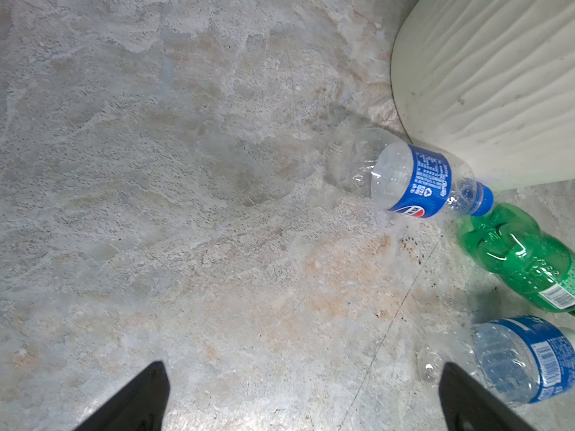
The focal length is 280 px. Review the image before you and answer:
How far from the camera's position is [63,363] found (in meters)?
0.198

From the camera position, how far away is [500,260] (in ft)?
0.808

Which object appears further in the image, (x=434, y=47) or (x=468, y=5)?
(x=434, y=47)

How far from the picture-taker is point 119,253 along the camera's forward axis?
214 millimetres

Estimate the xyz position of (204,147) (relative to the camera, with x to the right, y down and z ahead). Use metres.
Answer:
(-0.068, -0.053, 0.238)

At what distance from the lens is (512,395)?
23.6 centimetres

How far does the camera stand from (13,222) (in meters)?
0.202

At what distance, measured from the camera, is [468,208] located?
0.790 ft

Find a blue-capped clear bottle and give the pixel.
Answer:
[417,180]

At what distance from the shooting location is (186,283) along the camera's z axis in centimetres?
22.2

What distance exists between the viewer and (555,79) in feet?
0.519

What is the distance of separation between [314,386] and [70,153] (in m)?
0.252

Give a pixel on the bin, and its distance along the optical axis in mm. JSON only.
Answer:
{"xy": [560, 62], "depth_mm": 152}

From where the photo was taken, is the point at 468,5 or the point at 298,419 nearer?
the point at 468,5

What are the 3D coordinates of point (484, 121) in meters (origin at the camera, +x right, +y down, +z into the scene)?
(0.153, -0.068, 0.209)

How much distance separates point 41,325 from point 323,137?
250mm

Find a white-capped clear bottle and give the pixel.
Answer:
(518, 363)

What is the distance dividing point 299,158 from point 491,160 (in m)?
0.167

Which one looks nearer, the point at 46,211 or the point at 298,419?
the point at 46,211

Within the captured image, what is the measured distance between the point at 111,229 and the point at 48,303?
57 millimetres
